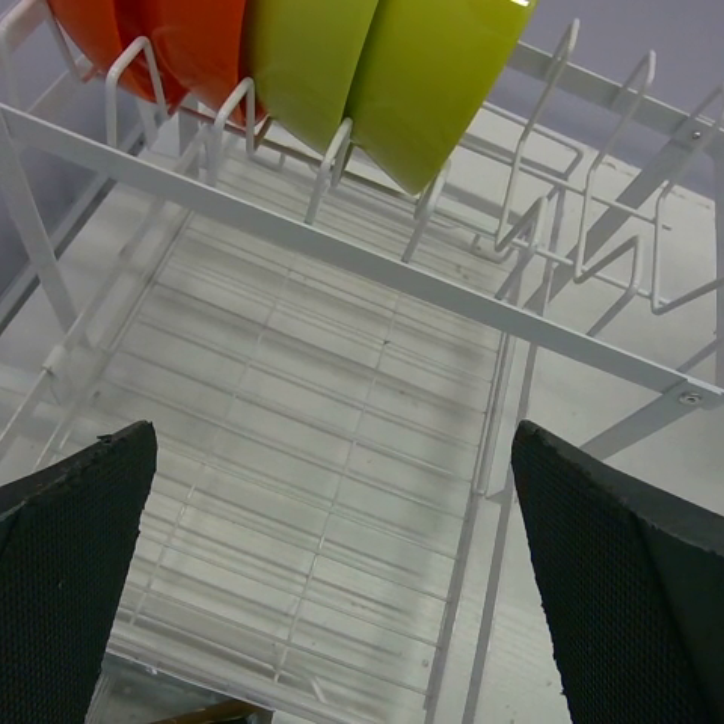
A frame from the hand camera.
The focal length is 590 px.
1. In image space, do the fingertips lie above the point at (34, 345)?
No
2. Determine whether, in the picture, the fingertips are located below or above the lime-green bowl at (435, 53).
Below
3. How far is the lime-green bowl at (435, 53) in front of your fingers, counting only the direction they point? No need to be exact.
10 cm
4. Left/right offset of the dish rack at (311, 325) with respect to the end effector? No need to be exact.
Left by 3 cm
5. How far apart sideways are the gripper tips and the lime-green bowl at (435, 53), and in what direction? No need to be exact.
Right by 3 cm
